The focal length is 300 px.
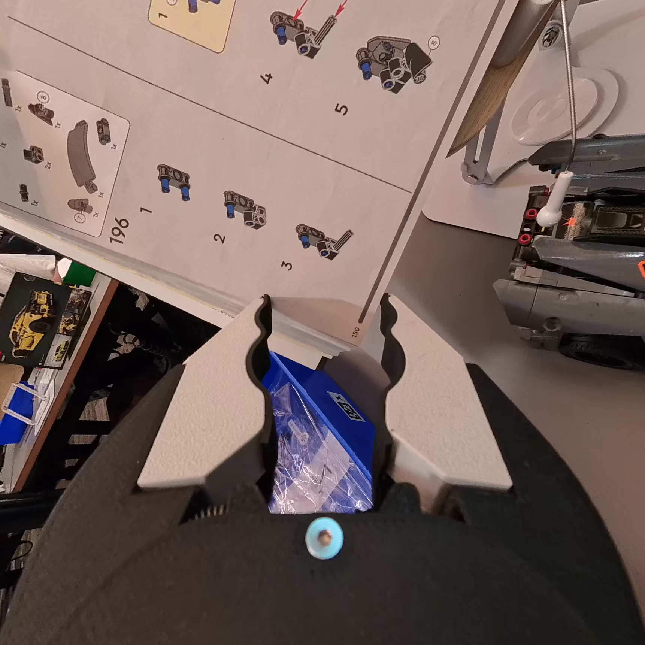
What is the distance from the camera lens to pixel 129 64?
0.13m

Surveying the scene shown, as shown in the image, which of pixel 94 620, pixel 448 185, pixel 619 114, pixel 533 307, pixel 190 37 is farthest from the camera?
pixel 448 185

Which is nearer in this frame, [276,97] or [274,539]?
[274,539]

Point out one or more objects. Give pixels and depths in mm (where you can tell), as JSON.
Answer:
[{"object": "blue bin", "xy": [337, 397]}, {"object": "pale table", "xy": [612, 449], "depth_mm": 191}]

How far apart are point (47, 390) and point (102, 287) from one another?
0.59m

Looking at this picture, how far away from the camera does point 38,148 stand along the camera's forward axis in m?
0.13

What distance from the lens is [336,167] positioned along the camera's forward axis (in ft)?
0.44

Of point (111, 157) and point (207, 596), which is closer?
point (207, 596)

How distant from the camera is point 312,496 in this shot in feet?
0.98

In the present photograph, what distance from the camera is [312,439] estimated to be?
323 mm

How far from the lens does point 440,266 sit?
305 millimetres

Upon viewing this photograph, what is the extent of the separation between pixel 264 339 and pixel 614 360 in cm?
22.8

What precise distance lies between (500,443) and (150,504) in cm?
7.4

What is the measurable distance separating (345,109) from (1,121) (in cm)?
14.4

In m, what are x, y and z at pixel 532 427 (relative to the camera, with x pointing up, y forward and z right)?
(-0.025, 0.071, 0.050)

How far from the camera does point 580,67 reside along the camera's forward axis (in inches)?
10.42

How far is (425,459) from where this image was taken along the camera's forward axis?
64mm

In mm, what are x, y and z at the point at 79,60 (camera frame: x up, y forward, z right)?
(109, 130, -101)
